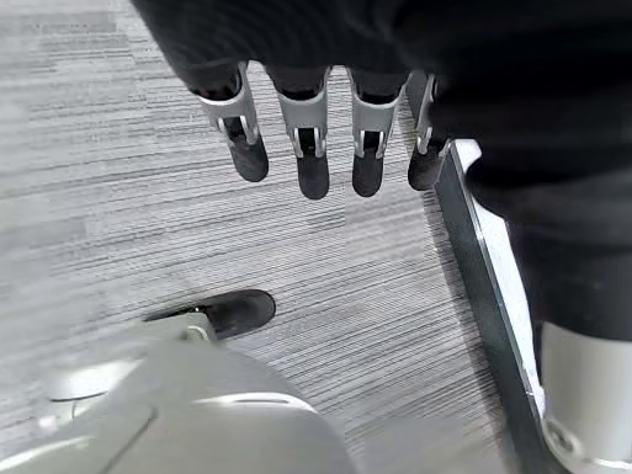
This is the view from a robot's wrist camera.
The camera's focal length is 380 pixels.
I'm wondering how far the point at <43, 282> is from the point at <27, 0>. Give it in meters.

0.373 m

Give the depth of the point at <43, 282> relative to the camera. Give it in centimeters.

51.6 cm

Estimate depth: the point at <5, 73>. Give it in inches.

21.4 in

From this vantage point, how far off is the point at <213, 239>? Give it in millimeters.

569 mm

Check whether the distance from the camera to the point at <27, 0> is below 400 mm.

no

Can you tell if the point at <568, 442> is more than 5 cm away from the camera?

yes

